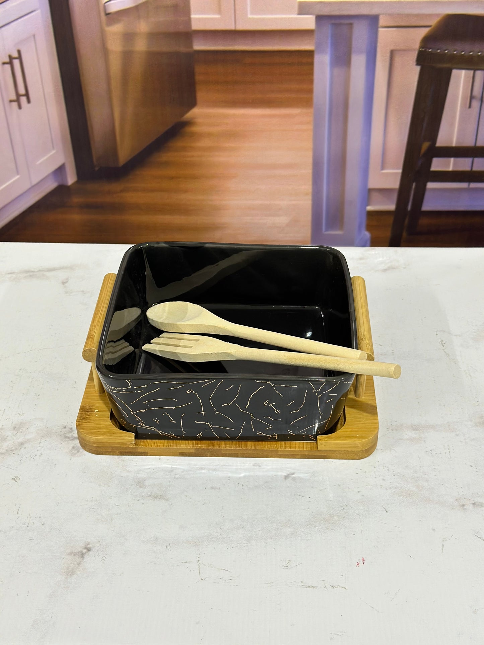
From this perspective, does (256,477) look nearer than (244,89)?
Yes

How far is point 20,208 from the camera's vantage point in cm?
143

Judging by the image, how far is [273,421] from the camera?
59cm

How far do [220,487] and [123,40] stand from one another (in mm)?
974

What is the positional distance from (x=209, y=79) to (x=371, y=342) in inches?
31.9

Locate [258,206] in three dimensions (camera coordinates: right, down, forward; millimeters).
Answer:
(39, -274, 1399)

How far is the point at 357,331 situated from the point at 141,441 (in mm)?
270

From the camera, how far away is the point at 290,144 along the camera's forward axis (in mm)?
1303

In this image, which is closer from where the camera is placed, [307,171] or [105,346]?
[105,346]

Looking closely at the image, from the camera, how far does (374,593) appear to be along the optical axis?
1.63 feet

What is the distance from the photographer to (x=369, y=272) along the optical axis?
93 cm

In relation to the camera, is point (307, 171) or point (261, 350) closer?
point (261, 350)

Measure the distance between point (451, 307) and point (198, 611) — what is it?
54cm

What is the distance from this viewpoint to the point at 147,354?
0.71m

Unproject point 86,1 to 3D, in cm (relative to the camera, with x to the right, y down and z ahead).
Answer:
(-30, -63, 116)

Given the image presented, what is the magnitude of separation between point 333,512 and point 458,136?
1014 mm

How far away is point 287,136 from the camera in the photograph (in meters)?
1.29

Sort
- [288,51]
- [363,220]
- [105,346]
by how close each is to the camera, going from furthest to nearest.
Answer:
[363,220], [288,51], [105,346]

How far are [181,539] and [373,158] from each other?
3.39ft

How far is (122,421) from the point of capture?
62 centimetres

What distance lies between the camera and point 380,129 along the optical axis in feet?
4.24

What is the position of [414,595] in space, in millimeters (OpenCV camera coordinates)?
(143, 227, 495)

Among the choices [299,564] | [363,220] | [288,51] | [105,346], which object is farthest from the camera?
[363,220]
